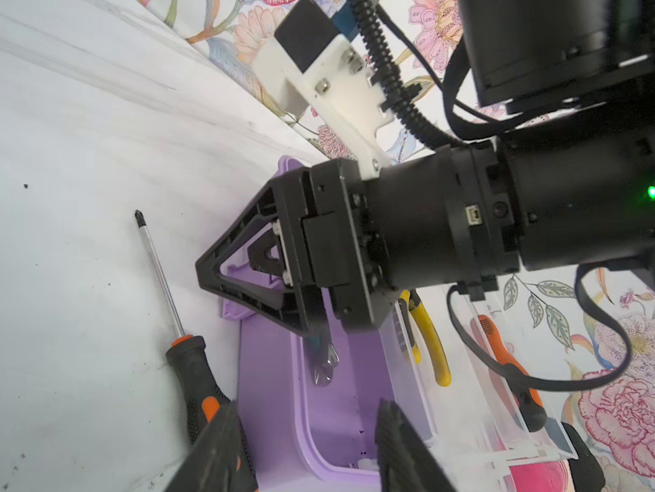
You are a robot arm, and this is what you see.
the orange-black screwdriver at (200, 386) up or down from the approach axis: down
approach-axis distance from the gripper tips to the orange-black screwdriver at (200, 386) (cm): 9.3
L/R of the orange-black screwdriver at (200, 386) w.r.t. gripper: left
